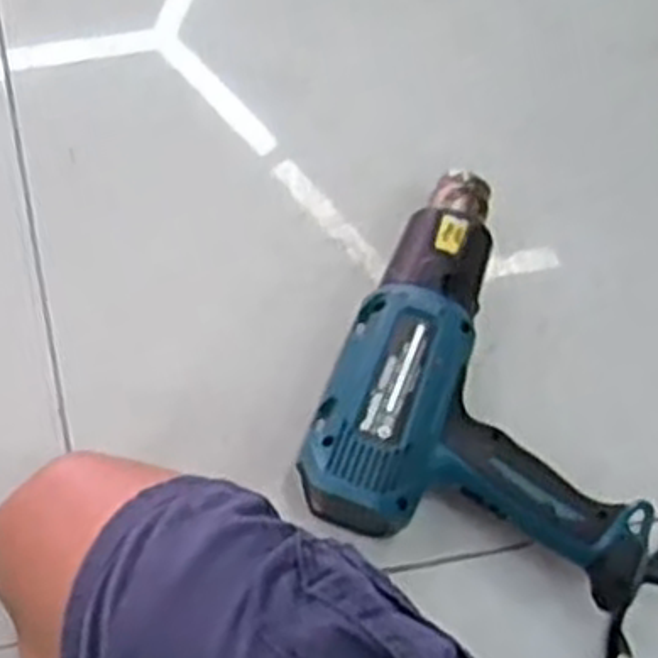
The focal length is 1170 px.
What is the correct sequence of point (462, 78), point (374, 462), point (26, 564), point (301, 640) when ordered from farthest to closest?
point (462, 78) → point (374, 462) → point (26, 564) → point (301, 640)

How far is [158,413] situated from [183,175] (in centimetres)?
17.0

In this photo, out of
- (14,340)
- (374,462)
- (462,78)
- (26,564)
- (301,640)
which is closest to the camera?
(301,640)

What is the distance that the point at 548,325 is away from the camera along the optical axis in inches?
30.36

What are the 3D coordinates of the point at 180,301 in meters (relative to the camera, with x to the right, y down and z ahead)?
(-0.098, -0.018, 0.766)

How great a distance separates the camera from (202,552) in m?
0.527

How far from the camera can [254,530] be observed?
548 millimetres

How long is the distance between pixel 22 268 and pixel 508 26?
1.216ft

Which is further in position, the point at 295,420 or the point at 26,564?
the point at 295,420

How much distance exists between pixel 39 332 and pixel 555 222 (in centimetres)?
34.6

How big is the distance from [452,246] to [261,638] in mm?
306

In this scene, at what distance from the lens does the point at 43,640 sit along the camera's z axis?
57.2 cm

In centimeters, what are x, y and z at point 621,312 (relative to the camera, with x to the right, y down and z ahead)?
(18.9, -1.0, 77.5)

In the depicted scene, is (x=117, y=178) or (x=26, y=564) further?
(x=117, y=178)

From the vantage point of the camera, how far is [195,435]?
2.389 feet

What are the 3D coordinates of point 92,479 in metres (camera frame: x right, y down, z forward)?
(-0.126, 0.080, 0.611)

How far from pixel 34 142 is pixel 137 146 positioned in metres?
0.069

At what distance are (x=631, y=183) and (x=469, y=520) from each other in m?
0.254

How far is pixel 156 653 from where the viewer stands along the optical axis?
0.503 meters

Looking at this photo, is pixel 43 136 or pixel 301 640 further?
pixel 43 136

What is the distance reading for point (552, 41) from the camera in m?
0.823

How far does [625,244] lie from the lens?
30.89 inches

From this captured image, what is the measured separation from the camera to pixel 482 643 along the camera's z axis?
0.713 metres
